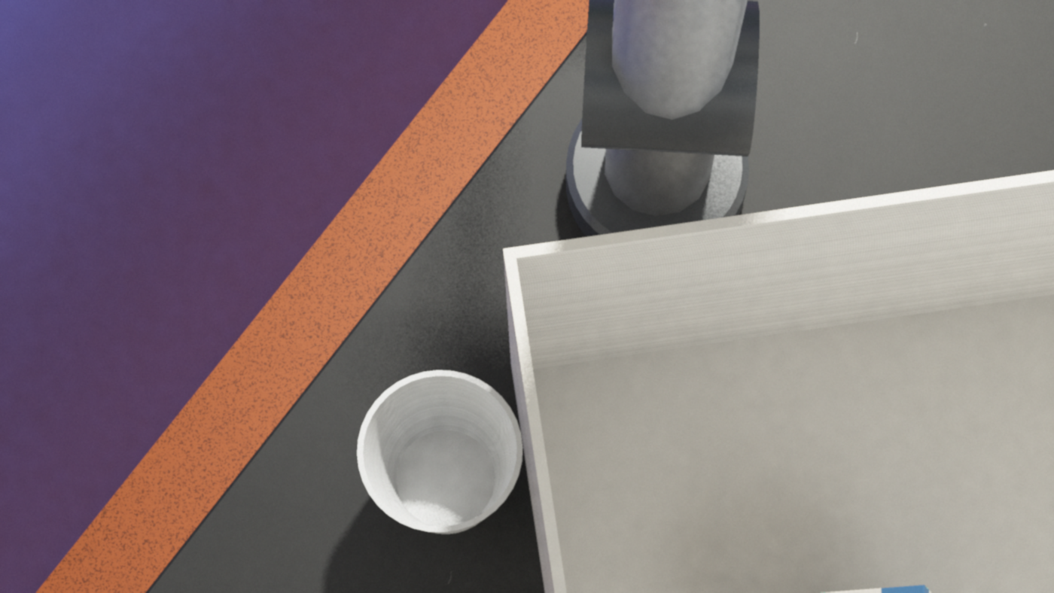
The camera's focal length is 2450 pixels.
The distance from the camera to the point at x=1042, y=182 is 1.16 m.
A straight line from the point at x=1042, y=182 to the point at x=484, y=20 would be 1.03 m long.
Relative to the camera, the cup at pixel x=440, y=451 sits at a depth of 1.35 m.
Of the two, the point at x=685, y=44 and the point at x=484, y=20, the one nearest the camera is the point at x=685, y=44.
